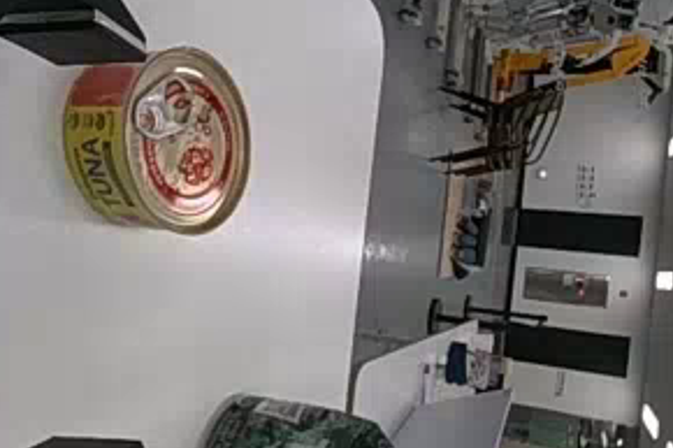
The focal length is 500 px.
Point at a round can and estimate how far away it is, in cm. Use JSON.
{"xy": [156, 112], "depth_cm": 18.9}
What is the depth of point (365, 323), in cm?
310.3
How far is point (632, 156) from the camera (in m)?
8.12
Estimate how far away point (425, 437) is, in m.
1.00
